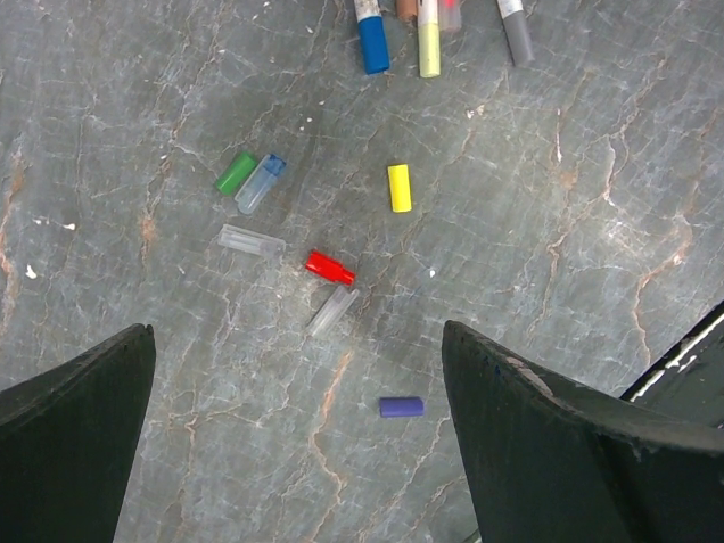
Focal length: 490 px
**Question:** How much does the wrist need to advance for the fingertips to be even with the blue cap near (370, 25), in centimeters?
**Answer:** Around 22.5 cm

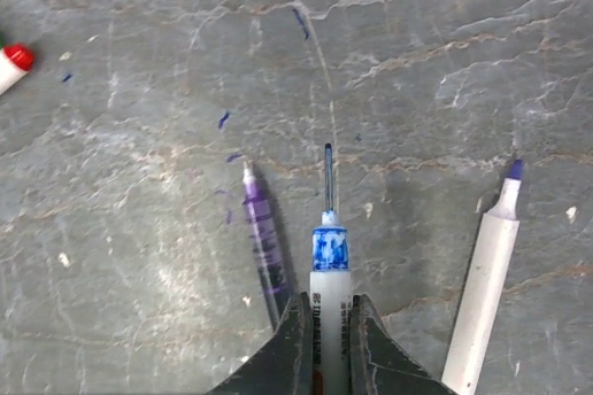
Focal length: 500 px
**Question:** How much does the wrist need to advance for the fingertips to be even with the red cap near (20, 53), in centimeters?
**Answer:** Around 7.9 cm

